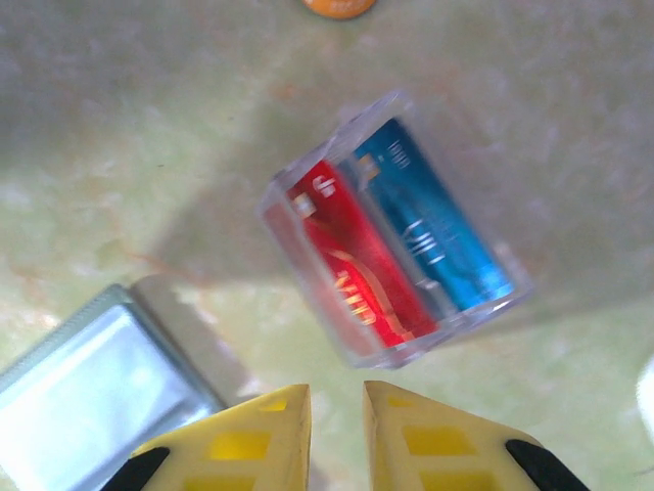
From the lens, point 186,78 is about 22.8 cm away.
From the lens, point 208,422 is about 7.2 cm away.
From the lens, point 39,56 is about 22.5 cm away.
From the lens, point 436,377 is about 22.2 cm away.
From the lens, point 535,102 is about 23.4 cm away.
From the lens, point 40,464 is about 20.3 cm away.
